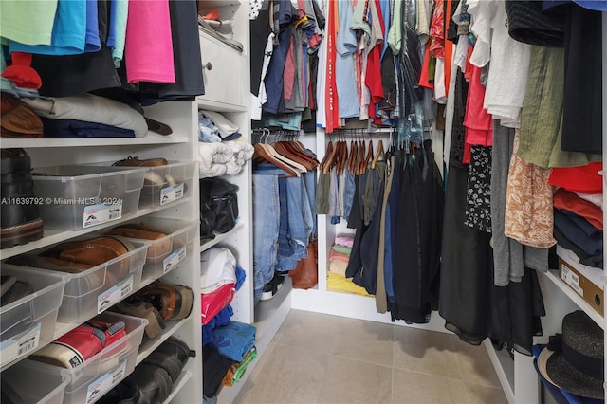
For this photo, is the point at <589, 92> or the hat on shelf at pixel <576, 357> closer to the camera?
the point at <589, 92>
what is distance of the brown leather shoe at pixel <91, 253> to the camera
Give it in m.
0.892 metres
What's the distance to the point at <55, 154> from the camera position in m?
1.038 metres
Work out how far the hat on shelf at pixel <576, 357> is from the brown leather shoe at pixel <91, 253>. Give it in m.
1.189 metres
distance from camera to the point at <94, 107> in m?
0.818 metres
Tell me how far into the scene the point at <572, 237> sits, measured from the camera. Give it in m.
0.863 metres
Measure the point at <55, 154> to the point at <589, 92>, straight line. Give it in m.
1.206 metres
